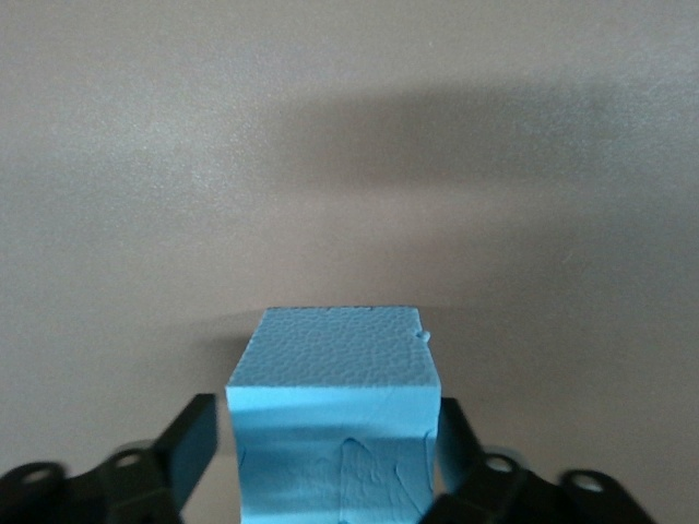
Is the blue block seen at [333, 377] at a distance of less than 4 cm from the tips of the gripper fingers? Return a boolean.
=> False
